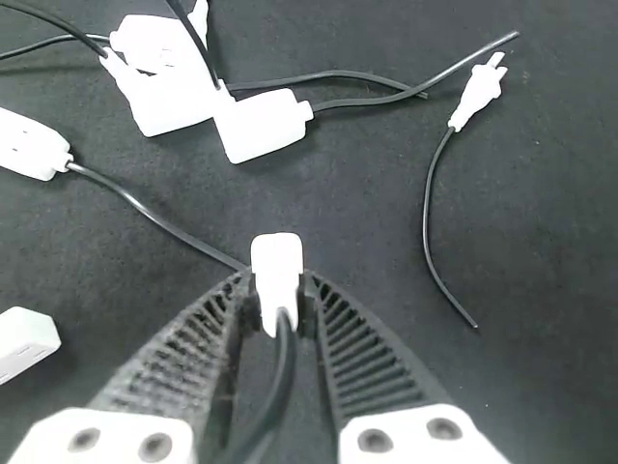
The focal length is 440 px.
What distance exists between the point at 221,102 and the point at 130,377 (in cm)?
20.1

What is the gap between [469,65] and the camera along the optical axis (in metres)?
0.281

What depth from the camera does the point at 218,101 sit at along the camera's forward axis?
26.2 cm

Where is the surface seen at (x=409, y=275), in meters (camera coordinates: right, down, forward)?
(0.059, 0.027, 0.242)

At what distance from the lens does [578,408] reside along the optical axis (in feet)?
0.718

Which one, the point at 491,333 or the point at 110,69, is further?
the point at 110,69

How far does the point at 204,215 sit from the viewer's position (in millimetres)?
256

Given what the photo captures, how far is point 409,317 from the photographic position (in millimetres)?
235

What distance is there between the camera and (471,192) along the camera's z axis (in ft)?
0.838

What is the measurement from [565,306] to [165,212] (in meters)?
0.227

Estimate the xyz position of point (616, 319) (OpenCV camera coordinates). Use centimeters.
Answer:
(16.5, 4.9, 23.1)

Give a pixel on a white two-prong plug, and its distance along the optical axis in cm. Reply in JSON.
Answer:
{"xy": [277, 264], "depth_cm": 13.1}

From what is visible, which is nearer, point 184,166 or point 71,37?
point 184,166

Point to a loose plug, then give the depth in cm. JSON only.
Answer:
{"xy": [480, 87], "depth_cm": 26.0}

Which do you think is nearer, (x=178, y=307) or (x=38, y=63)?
(x=178, y=307)

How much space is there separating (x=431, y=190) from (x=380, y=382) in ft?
0.607

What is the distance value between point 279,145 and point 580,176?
0.177m

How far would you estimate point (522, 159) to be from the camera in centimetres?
26.1

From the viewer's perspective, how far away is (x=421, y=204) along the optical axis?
25.4 cm
